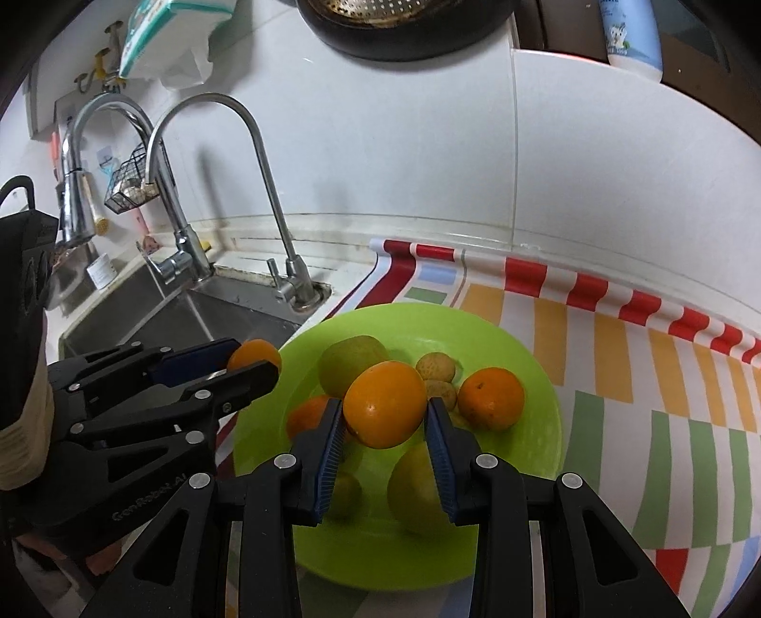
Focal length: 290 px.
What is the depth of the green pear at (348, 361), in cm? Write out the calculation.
Actual span: about 4.8 cm
Opposite edges: (320, 385), (376, 339)
Apparent span = sqrt((376 - 320)^2 + (385 - 339)^2) = 72 px
Distance from the camera = focal length * actual span / apparent span = 290 * 4.8 / 72 = 19.3 cm
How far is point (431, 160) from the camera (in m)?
0.26
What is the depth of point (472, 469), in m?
0.07
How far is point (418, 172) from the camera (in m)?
0.28
